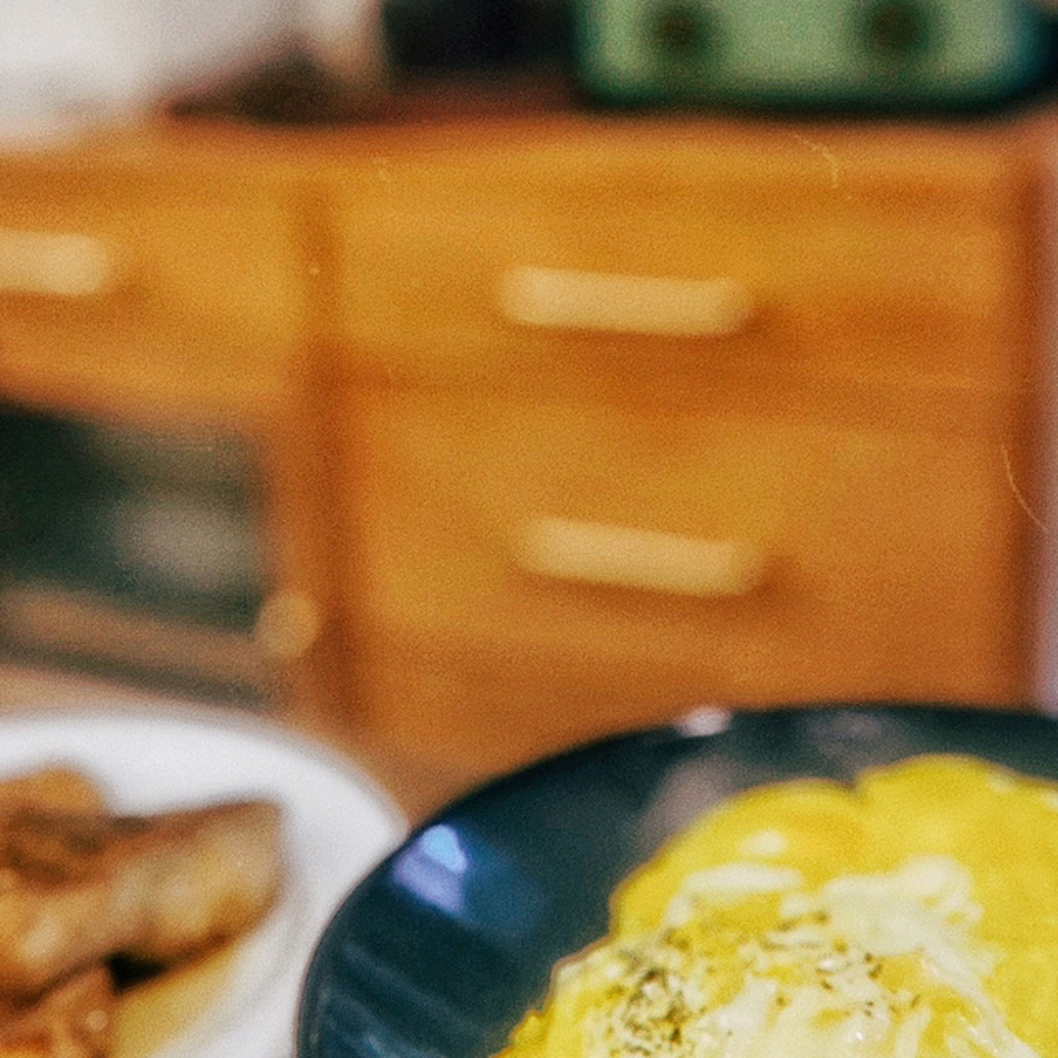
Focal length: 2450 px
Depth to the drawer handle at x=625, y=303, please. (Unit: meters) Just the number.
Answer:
1.19
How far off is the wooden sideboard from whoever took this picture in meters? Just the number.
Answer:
1.24
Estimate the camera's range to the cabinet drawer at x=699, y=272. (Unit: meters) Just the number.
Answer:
1.17
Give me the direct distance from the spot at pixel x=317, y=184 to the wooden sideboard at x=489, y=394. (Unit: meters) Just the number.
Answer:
0.14
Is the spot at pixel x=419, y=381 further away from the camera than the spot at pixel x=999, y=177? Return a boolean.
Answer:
True
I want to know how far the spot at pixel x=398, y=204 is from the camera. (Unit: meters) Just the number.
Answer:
1.22
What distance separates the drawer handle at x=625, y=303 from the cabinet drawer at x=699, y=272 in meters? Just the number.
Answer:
0.04
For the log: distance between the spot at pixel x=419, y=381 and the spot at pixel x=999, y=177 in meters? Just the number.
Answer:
0.32
